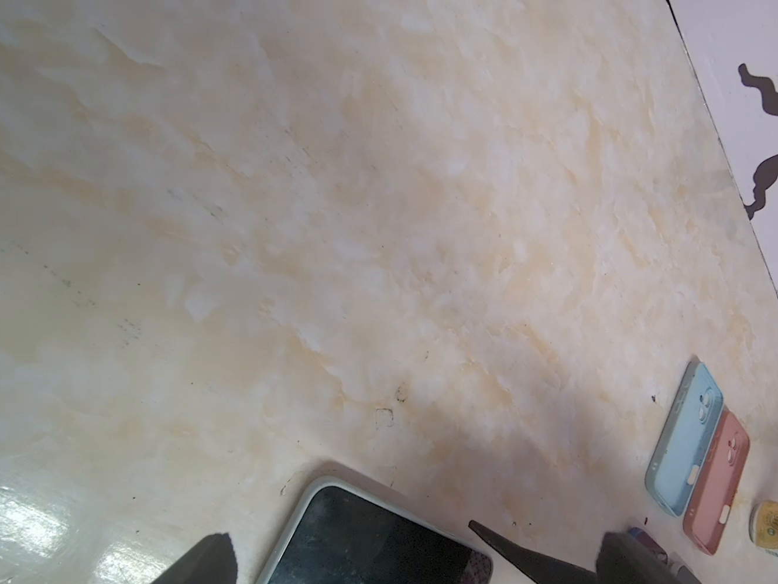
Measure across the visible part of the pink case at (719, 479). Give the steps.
Actual span: about 15.6 cm
Endpoints: (696, 546), (739, 422)
Span in the image = sqrt((739 - 696)^2 + (546 - 422)^2) = 131 px
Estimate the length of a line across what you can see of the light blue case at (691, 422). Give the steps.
Actual span: about 15.8 cm
Endpoints: (660, 506), (710, 373)
Span in the image = sqrt((710 - 660)^2 + (506 - 373)^2) = 142 px
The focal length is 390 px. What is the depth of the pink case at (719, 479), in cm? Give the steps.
Depth = focal length * actual span / span in the image = 390 * 15.6 / 131 = 46.4 cm
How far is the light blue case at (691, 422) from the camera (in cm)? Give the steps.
Depth = focal length * actual span / span in the image = 390 * 15.8 / 142 = 43.4 cm
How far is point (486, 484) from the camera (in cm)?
28.8
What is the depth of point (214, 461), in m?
0.195
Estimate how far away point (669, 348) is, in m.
0.410
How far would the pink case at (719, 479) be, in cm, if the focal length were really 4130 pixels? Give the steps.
Depth = focal length * actual span / span in the image = 4130 * 15.6 / 131 = 491.8 cm
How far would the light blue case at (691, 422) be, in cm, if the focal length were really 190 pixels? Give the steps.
Depth = focal length * actual span / span in the image = 190 * 15.8 / 142 = 21.1 cm
